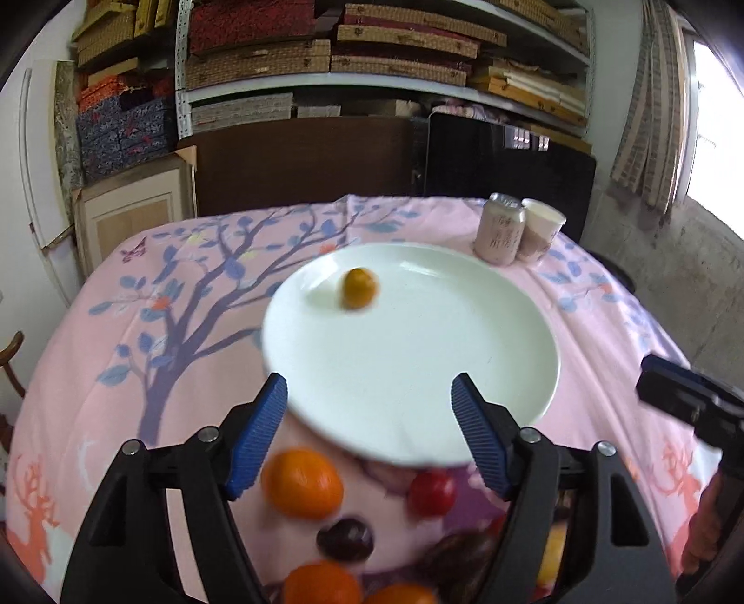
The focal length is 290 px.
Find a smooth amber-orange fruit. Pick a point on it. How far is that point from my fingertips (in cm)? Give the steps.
Where the fingertips would meet: at (367, 381), depth ≈ 13.1 cm
Smooth amber-orange fruit: at (360, 284), depth ≈ 26.7 cm
Forward = object depth − fingertip depth = 26.7 − 13.1 = 13.6 cm
Right of the fingertips ≈ -0.6 cm
Down from the fingertips ≈ -5.6 cm
Total distance = √(forward² + right² + down²) = √(13.6² + (-0.6)² + (-5.6)²) = 14.7 cm
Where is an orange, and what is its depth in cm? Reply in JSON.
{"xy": [301, 481], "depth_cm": 12.0}
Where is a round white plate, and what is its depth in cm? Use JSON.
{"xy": [370, 376], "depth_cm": 22.1}
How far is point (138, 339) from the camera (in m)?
0.230
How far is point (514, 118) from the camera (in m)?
1.016
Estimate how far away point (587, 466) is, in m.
0.055
